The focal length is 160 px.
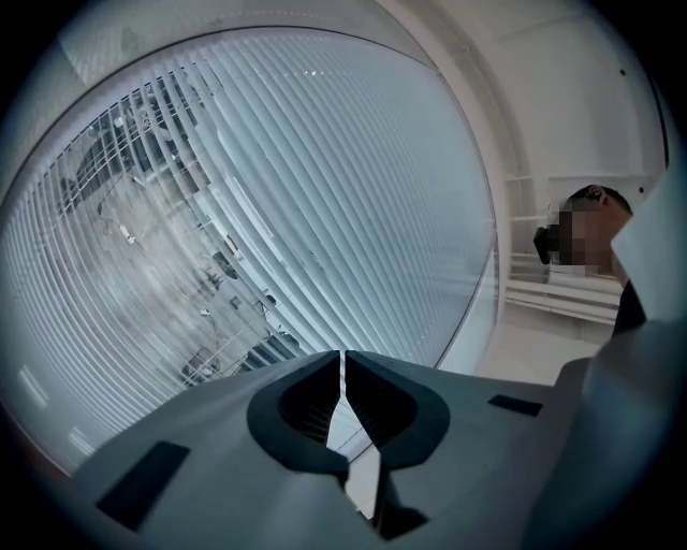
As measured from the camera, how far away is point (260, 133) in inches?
5.32

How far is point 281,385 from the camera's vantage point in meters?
0.062

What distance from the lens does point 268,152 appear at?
0.476ft

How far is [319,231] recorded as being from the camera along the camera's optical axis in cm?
19.1

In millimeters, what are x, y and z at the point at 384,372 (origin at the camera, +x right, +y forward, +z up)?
(20, 71, -48)

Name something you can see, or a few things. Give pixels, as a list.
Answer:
- blinds (267, 193)

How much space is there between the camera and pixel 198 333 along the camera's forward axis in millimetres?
128

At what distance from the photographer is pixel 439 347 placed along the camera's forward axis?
1.331 ft

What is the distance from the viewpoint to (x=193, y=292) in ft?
0.407

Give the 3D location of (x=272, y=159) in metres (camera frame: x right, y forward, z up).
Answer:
(-0.080, 0.149, 0.127)

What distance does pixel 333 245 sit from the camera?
0.203 m
